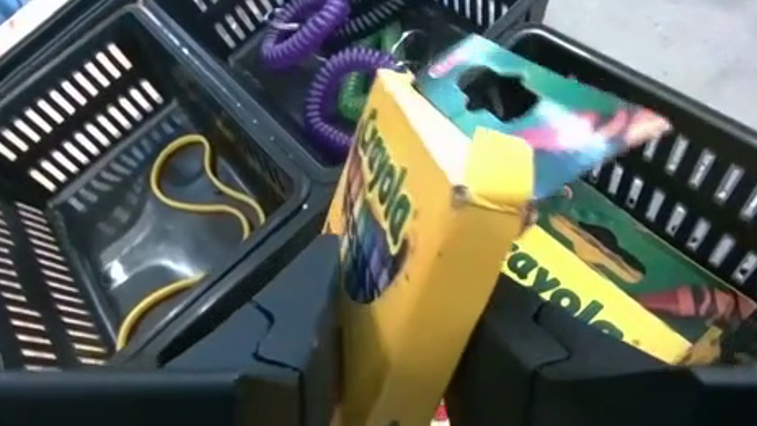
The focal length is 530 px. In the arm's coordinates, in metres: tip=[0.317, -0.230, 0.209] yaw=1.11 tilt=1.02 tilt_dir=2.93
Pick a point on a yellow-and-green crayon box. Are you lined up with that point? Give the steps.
Yellow-and-green crayon box: at (408, 211)
Spot straight below the gripper: (391, 262)
Offset right in the image ≈ 0.013 m
Offset up in the image ≈ -0.010 m (measured in the arm's xy plane; from this camera angle, the point appears above the landing spot)
Image right, in the arm's axes = (cos(yaw), sin(yaw)) = (cos(1.11), sin(1.11)) = (0.445, 0.896)
Image up, in the arm's axes = (-sin(yaw), cos(yaw)) = (-0.896, 0.445)
Move = offset right · image right + offset up · image up = 0.013 · (0.445, 0.896) + (-0.010) · (-0.896, 0.445) = (0.015, 0.007) m
Goal = tip + move = (0.317, -0.230) + (0.015, 0.007) = (0.332, -0.223) m
Distance to move = √(0.015² + 0.007²) = 0.017 m
Lined up (within 0.02 m)? 0.017 < 0.02, so yes
